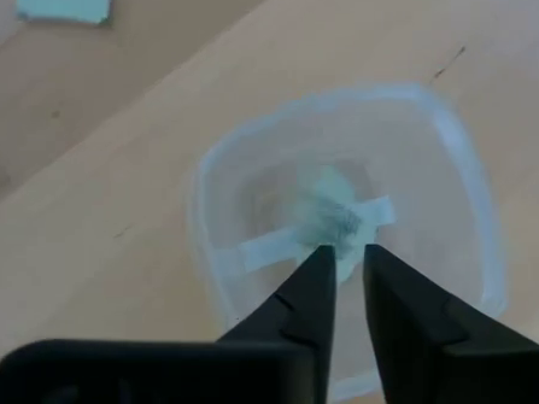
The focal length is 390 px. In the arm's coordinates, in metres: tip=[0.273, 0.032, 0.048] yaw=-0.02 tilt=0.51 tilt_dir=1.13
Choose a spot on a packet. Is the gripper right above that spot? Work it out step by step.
Packet: at (327, 208)
Spot straight below the gripper: (296, 253)
Offset right in the image ≈ 0.013 m
Offset up in the image ≈ 0.019 m
Image right, in the arm's axes = (cos(yaw), sin(yaw)) = (cos(-0.02), sin(-0.02)) = (1.000, -0.020)
Image up, in the arm's axes = (-sin(yaw), cos(yaw)) = (0.020, 1.000)
Move = offset right × image right + offset up × image up = 0.013 × (1.000, -0.020) + 0.019 × (0.020, 1.000) = (0.013, 0.019) m
New position = tip + move = (0.273, 0.032) + (0.013, 0.019) = (0.286, 0.051) m
Distance to move = √(0.013² + 0.019²) = 0.023 m
Lined up (within 0.02 m)? 0.023 ≥ 0.02, so no
